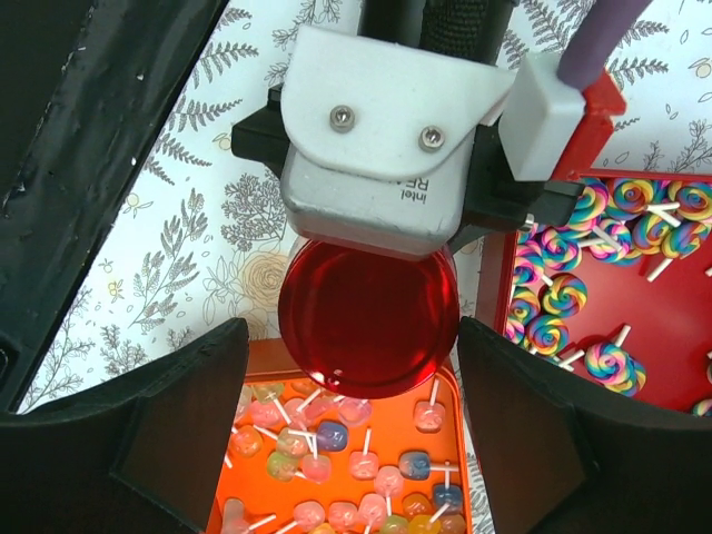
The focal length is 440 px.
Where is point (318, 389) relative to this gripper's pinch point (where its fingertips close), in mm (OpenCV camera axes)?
(-23, 58, 137)

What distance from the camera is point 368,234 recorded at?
10.3 cm

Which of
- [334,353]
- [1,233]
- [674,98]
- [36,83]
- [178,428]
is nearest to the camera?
[178,428]

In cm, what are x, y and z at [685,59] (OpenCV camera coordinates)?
(18.0, -11.6, 23.6)

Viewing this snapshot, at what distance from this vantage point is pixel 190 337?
30.3 centimetres

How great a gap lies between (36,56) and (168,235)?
0.132m

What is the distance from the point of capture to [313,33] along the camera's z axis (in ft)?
0.317

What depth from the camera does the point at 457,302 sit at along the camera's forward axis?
145 mm

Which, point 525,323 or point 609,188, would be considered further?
point 525,323

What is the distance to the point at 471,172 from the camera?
0.329 ft

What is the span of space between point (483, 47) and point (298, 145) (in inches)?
3.79

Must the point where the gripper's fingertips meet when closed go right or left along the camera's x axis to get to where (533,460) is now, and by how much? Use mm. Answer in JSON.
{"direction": "right", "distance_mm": 36}

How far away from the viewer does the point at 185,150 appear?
27.1cm

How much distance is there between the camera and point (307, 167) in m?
0.096

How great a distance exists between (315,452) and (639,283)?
238 millimetres

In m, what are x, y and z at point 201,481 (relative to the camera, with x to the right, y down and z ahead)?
(-0.038, 0.051, 0.106)

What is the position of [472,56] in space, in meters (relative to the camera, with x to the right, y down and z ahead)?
(0.041, -0.076, 0.152)

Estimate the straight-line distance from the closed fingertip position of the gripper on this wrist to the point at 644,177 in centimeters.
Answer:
15.8

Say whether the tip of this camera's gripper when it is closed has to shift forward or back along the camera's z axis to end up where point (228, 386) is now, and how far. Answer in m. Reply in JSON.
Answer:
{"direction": "back", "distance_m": 0.021}

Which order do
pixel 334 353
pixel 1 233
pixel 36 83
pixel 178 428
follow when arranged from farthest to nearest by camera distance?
pixel 1 233 → pixel 36 83 → pixel 334 353 → pixel 178 428

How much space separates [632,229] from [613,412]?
0.716ft

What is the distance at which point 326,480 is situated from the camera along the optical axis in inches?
12.40

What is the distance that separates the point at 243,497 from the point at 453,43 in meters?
0.329

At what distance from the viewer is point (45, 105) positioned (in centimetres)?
27.2

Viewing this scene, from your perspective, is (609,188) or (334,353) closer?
(334,353)

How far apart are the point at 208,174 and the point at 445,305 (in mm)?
193

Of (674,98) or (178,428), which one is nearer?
(178,428)
